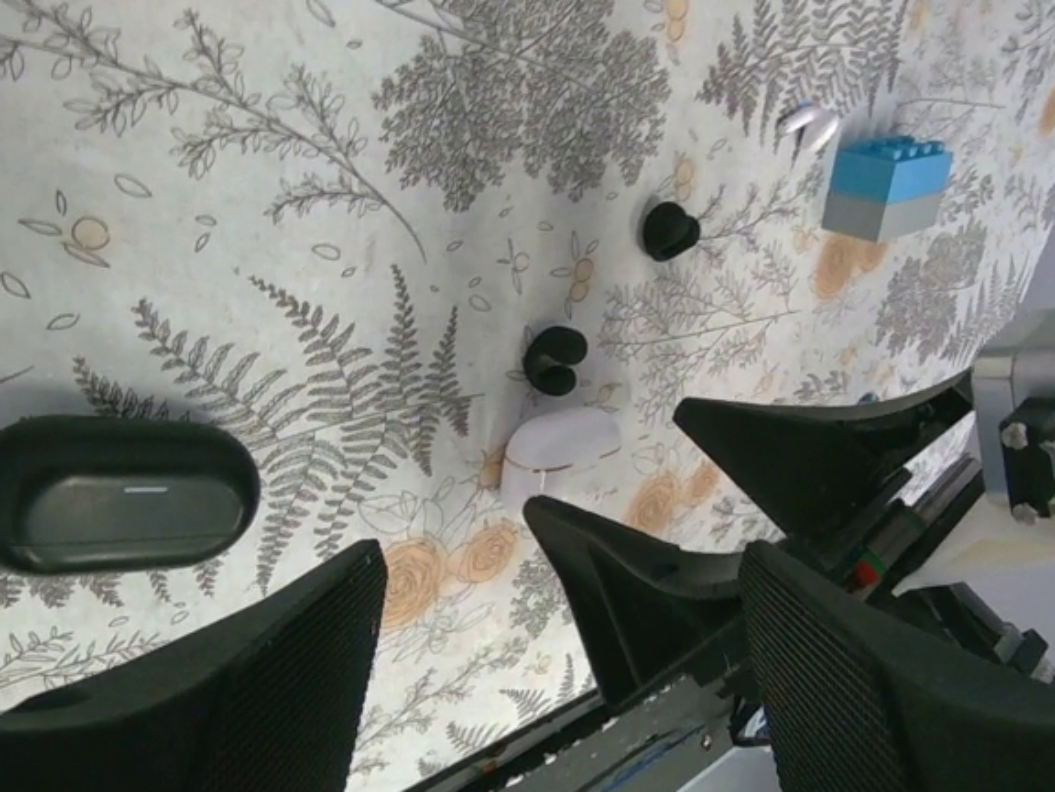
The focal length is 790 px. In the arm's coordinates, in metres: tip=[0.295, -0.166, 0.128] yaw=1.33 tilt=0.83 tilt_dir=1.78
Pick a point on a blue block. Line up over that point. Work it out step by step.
Blue block: at (894, 169)
Spot straight below the gripper: (276, 357)
Gap right in the picture ≈ 0.291 m
Gap up in the picture ≈ 0.015 m
Picture right, in the arm's axes = (cos(yaw), sin(yaw)) = (cos(1.33), sin(1.33)) = (0.238, 0.971)
Picture up, in the arm's axes = (-sin(yaw), cos(yaw)) = (-0.971, 0.238)
Move = gap right × picture right + gap up × picture up = 0.291 × (0.238, 0.971) + 0.015 × (-0.971, 0.238) = (0.055, 0.286) m
New position = tip + move = (0.295, -0.166) + (0.055, 0.286) = (0.350, 0.120) m
Distance to move = √(0.055² + 0.286²) = 0.291 m
Lined up before the move (within 0.02 m)? 0.291 ≥ 0.02, so no
